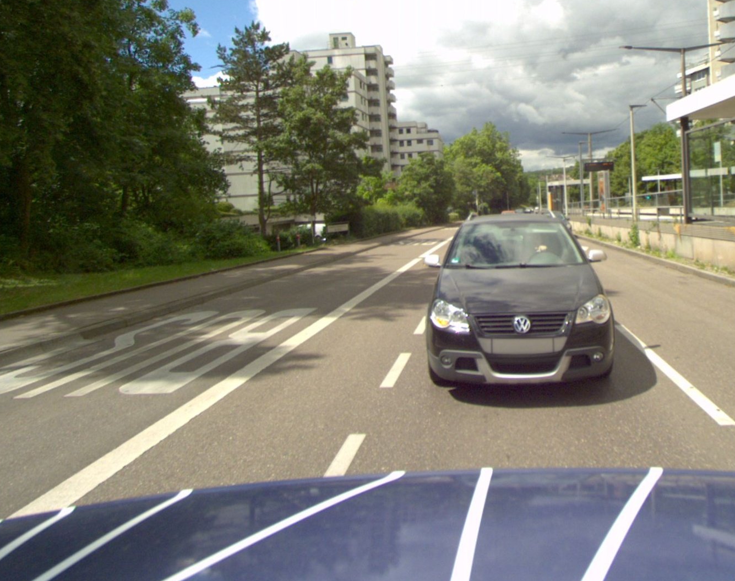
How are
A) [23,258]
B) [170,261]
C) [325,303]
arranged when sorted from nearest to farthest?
[325,303], [23,258], [170,261]

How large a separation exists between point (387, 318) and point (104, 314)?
4929 mm

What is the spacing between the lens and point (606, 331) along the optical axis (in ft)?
12.6

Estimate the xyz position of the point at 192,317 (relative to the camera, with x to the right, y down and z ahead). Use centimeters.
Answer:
(-287, 39, 994)

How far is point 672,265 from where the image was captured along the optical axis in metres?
11.1

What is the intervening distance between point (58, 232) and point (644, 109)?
2044 cm

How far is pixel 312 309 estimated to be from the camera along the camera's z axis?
968 centimetres

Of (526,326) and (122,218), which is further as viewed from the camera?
(122,218)

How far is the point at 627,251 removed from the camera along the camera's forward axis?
49.3ft

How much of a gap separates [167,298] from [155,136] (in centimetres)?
1320

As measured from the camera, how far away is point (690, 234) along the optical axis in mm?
10662

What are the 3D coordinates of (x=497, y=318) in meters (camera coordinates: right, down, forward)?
(1.06, 0.23, 3.95)

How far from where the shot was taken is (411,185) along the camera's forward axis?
48.9 metres

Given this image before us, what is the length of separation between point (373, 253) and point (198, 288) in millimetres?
9785

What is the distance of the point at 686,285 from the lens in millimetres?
9119

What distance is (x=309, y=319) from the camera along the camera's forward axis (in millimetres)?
8854

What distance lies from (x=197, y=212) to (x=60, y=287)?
69.0 ft

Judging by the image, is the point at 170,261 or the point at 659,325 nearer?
the point at 659,325

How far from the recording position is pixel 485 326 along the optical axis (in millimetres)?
3850

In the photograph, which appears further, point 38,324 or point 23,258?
point 23,258

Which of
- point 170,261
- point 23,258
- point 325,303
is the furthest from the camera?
point 170,261

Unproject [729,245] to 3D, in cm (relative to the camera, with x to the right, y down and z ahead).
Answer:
(734, -81, 878)

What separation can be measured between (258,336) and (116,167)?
14.9 meters
